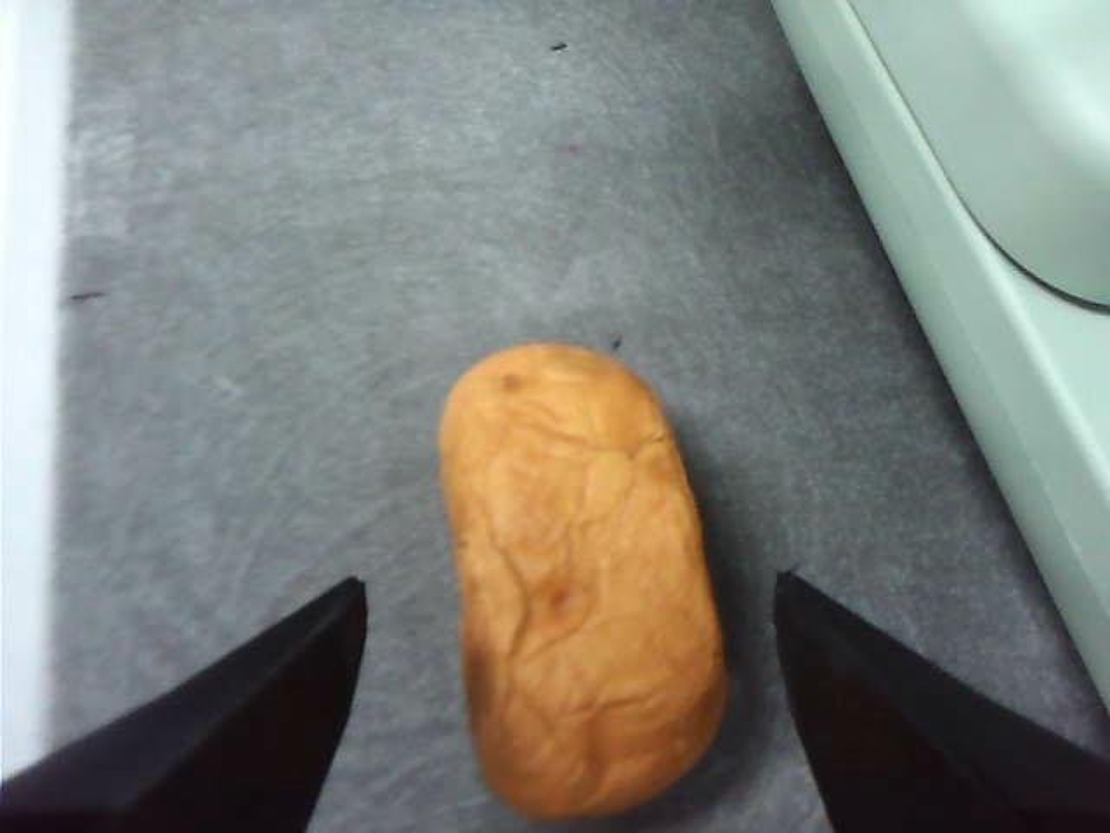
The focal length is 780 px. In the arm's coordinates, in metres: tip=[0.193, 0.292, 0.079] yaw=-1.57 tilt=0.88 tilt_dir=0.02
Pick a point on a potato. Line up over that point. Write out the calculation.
Potato: pixel (587, 629)
Going straight down, the gripper lands at: (575, 617)
Offset right in the image ≈ 0.002 m
Offset up in the image ≈ -0.001 m
Image right, in the arm's axes = (cos(yaw), sin(yaw)) = (cos(-1.57), sin(-1.57)) = (0.001, -1.000)
Image up, in the arm's axes = (-sin(yaw), cos(yaw)) = (1.000, 0.001)
Move = offset right × image right + offset up × image up = 0.002 × (0.001, -1.000) + (-0.001) × (1.000, 0.001) = (-0.001, -0.002) m
Goal = tip + move = (0.193, 0.292) + (-0.001, -0.002) = (0.192, 0.290) m
Distance to move = √((-0.001)² + (-0.002)²) = 0.002 m
Lined up already (within 0.02 m)? 0.002 < 0.02, so yes
